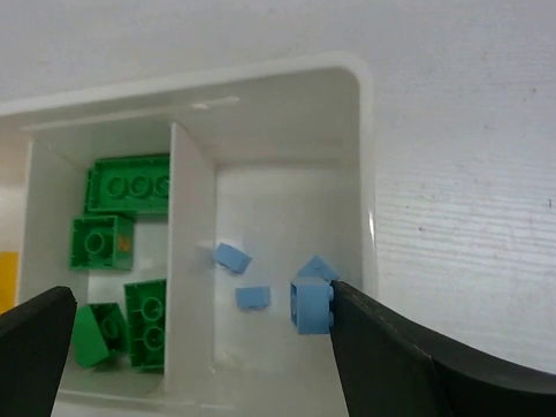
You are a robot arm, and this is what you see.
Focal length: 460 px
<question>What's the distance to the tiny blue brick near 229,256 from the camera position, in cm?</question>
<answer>25.8 cm.</answer>
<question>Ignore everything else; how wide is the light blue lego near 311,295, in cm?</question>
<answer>1.1 cm.</answer>
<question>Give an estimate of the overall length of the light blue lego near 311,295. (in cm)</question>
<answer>1.7 cm.</answer>
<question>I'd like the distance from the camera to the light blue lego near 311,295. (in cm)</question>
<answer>13.8 cm.</answer>
